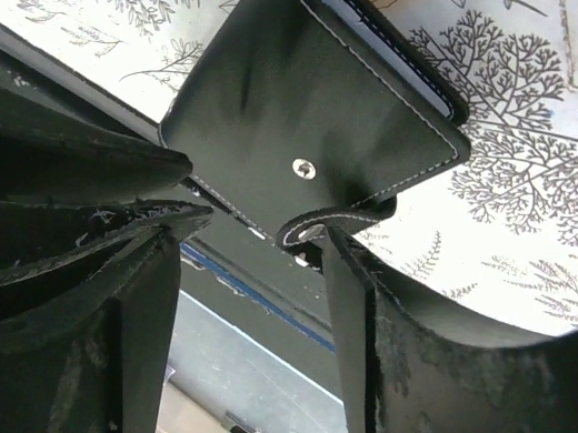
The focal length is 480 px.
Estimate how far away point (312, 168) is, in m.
0.166
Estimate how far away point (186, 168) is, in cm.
16.9
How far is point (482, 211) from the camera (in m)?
0.161
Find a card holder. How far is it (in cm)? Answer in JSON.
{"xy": [316, 116], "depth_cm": 15.0}
